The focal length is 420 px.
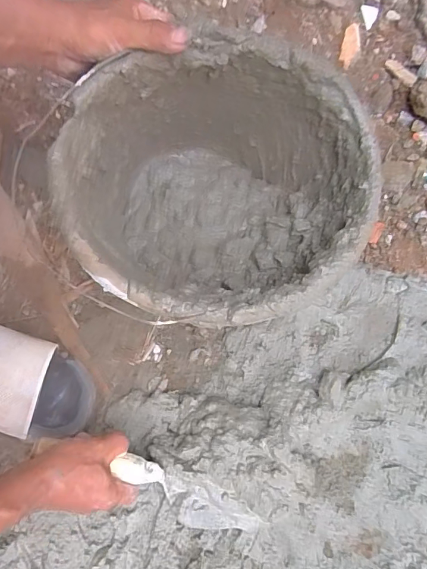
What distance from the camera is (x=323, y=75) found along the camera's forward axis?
389mm

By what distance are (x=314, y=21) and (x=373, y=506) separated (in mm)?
664

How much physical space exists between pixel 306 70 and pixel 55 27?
0.22 metres

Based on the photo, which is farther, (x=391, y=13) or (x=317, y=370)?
(x=391, y=13)

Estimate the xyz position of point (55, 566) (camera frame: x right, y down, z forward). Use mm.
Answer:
(-177, 316, 463)

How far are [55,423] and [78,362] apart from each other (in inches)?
2.84

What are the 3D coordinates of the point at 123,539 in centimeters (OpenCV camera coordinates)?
(-10.2, 29.2, 47.2)

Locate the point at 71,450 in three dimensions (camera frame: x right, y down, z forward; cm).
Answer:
(-13.3, 15.5, 39.0)

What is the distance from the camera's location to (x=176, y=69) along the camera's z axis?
1.237ft

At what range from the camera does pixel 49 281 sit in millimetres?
529

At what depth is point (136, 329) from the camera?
0.53 m

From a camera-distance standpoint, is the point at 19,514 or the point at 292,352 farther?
the point at 292,352

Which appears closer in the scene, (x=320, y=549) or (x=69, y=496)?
(x=69, y=496)

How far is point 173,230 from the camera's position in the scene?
0.50 meters

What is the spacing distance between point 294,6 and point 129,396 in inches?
22.99

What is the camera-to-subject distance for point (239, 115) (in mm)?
472

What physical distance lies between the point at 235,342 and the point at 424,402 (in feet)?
0.82

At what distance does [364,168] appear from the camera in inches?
16.07

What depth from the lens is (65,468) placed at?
0.38m

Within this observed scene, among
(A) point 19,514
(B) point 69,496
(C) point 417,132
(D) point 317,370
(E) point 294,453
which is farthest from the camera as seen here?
(C) point 417,132

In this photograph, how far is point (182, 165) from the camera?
0.55 m

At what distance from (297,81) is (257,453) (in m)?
0.39

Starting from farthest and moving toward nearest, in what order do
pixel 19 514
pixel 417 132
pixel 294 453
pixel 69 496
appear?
pixel 417 132 > pixel 294 453 > pixel 69 496 > pixel 19 514
